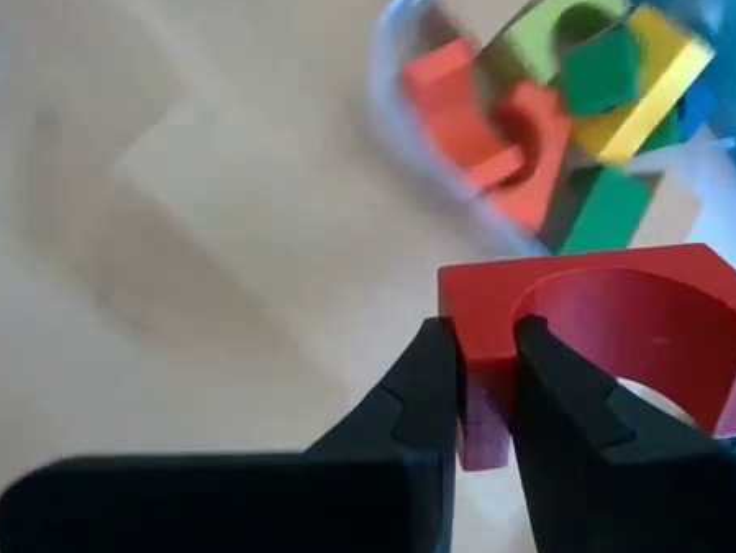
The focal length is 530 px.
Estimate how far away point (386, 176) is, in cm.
25.2
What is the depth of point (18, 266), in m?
0.211
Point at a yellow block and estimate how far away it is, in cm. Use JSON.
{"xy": [610, 133], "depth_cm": 23.3}
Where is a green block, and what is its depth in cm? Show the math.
Position in the image: (599, 63)
Edges: (561, 86), (638, 59)
Apparent size = √((638 - 561)² + (86 - 59)²) = 82 px
Actual size ≈ 3.2 cm
Depth = focal length × actual size / apparent size = 530 × 3.2 / 82 = 20.7 cm
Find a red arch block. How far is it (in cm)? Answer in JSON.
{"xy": [656, 310], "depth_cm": 11.1}
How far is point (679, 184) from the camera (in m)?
0.261
